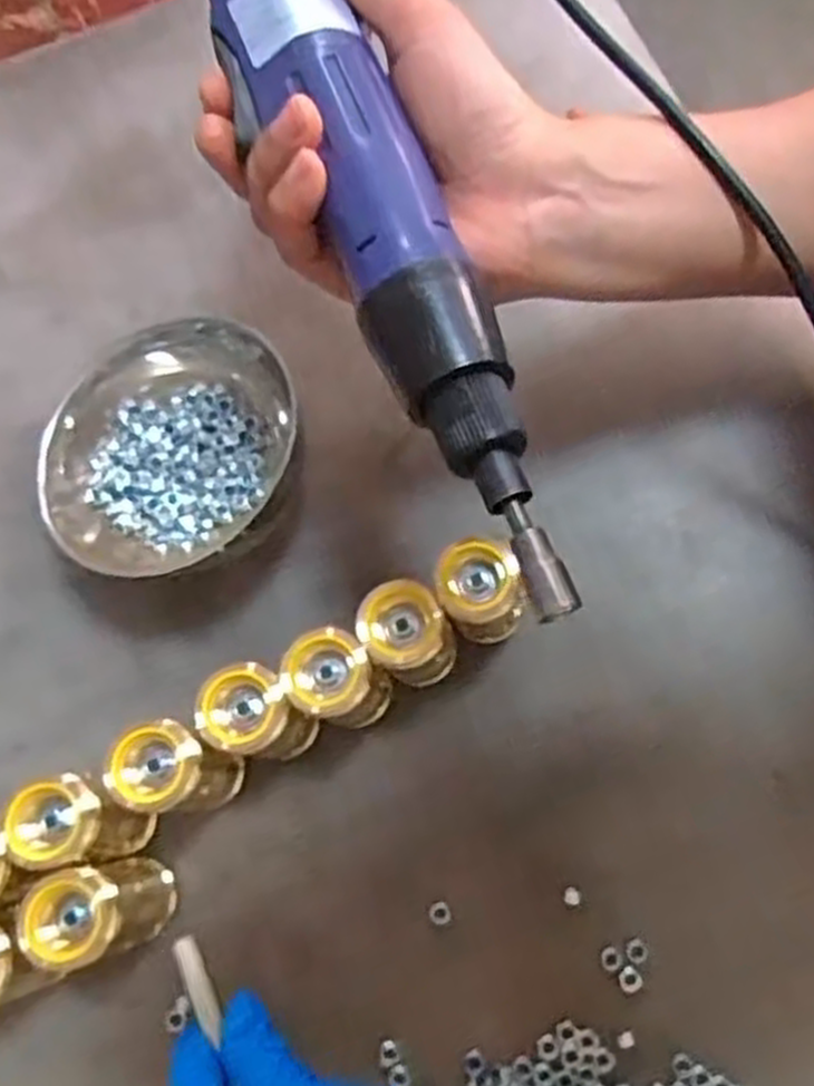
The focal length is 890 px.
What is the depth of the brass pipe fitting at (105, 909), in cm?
32.1
